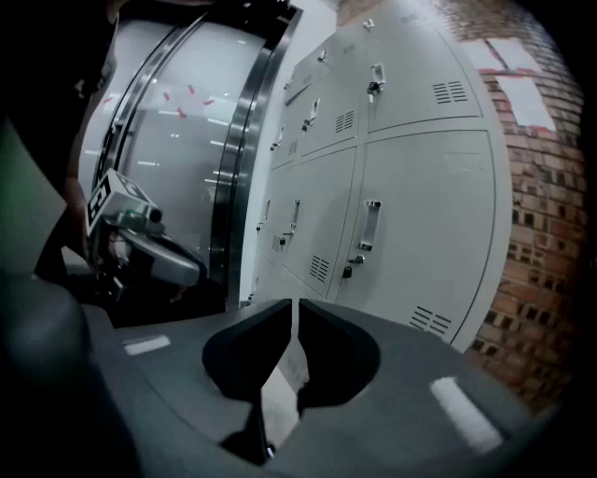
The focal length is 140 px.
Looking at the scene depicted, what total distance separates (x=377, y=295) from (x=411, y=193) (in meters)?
0.207

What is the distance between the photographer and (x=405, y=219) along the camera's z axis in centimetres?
22.0

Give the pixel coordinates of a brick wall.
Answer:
[532,262]

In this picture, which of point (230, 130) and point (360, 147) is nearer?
point (360, 147)

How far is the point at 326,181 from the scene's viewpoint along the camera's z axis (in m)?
0.392

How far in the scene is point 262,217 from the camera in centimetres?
79.7

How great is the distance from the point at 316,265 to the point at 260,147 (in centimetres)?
74.6

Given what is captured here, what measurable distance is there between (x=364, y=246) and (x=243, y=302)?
2.940 feet

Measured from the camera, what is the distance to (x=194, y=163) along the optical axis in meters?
0.699

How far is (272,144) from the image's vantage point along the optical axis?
69.4cm

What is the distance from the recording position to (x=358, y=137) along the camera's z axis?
301mm

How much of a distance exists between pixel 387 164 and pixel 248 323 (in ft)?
1.112

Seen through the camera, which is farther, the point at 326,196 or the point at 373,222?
the point at 326,196

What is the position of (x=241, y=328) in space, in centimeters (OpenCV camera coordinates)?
(-2.9, 4.6, 6.1)

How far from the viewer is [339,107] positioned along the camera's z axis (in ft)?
1.158

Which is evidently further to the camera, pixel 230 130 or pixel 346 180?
pixel 230 130

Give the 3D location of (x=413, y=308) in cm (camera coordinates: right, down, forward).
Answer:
(20.2, 12.7, 19.1)

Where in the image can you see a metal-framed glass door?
(242, 169)

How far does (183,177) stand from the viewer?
2.257ft
